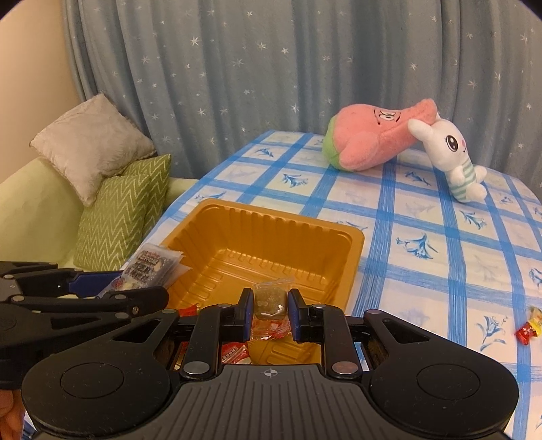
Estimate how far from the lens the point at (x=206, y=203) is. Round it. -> around 0.33m
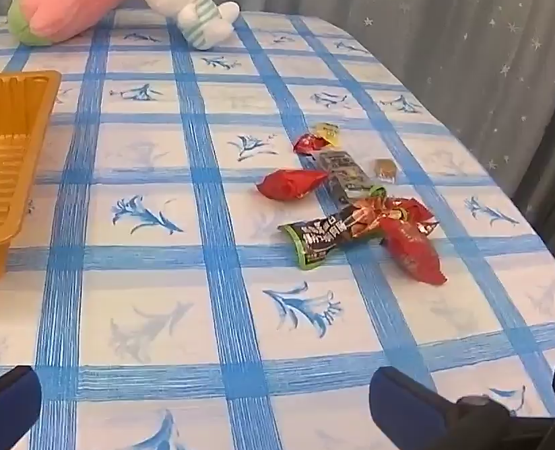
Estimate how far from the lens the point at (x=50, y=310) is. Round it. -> around 0.32m
